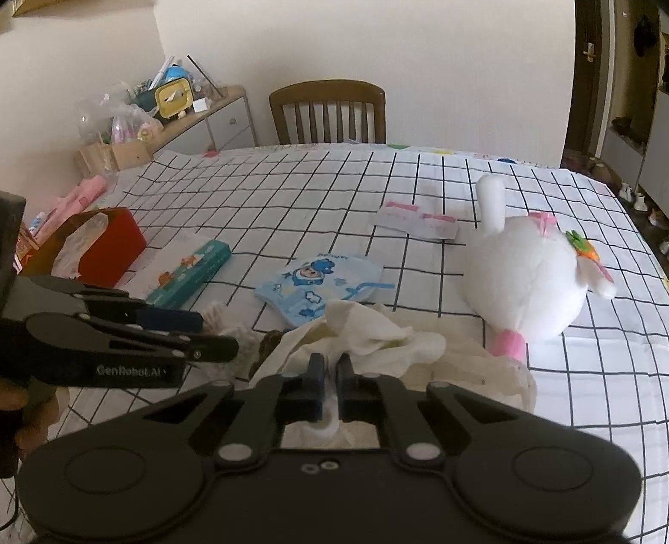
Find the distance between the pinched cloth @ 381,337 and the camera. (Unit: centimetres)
14 cm, roughly.
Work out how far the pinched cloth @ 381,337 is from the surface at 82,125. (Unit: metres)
My estimate is 1.02 m.
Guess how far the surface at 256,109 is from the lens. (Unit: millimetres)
Approximately 1156 mm.
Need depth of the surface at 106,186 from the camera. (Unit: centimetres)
Close to 61 cm.
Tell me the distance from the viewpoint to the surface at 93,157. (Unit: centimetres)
Its depth is about 68 cm.
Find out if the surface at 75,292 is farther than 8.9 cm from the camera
Yes
